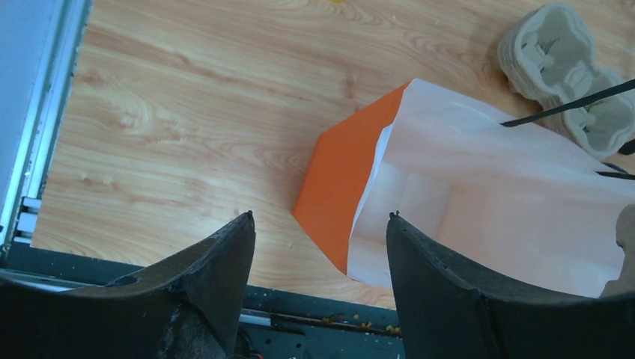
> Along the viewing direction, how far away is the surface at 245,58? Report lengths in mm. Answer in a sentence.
The estimated depth of the surface at 245,58 from the camera is 409 mm.
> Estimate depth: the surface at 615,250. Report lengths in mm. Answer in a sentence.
The camera is separated from the surface at 615,250 by 219 mm.
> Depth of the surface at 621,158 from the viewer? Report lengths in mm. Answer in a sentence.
Looking through the camera, the surface at 621,158 is about 521 mm away.
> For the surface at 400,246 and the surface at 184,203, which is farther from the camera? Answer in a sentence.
Out of the surface at 400,246 and the surface at 184,203, the one further from the camera is the surface at 184,203.
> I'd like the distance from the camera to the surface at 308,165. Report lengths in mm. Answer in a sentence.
From where the picture was taken, the surface at 308,165 is about 419 mm away.
